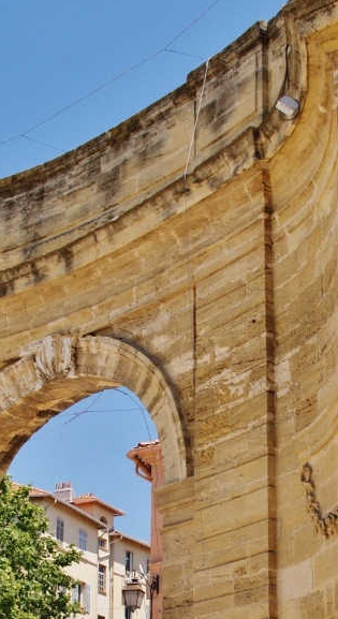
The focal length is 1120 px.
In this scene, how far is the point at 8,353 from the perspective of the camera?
9839 mm

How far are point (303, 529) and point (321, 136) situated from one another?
2424 mm

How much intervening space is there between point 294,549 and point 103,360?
2.86 meters

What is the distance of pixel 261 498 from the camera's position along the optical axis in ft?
23.3

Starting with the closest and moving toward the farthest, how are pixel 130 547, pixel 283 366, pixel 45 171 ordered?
1. pixel 283 366
2. pixel 45 171
3. pixel 130 547

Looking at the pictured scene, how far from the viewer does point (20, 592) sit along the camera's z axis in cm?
2279

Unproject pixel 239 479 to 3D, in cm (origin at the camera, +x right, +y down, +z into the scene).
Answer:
(47, 112, 735)

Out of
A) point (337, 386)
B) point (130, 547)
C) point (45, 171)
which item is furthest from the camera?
point (130, 547)

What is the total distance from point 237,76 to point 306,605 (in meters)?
4.08

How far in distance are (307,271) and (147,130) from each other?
2722mm

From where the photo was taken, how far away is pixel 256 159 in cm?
772

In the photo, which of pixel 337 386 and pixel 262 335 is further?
pixel 262 335

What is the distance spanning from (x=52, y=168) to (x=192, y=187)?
2.37 meters

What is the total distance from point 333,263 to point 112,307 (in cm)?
293

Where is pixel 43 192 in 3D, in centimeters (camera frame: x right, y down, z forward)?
(-111, -102, 1030)

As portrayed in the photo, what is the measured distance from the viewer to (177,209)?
8.47m

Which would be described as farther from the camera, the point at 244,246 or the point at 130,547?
the point at 130,547

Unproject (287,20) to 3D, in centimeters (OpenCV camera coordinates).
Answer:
(71, -169, 689)

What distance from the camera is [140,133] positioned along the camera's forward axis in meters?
9.55

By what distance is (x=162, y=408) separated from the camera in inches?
329

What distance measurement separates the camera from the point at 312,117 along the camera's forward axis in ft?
23.1

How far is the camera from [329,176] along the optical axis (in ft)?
22.4

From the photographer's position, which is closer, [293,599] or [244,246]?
[293,599]
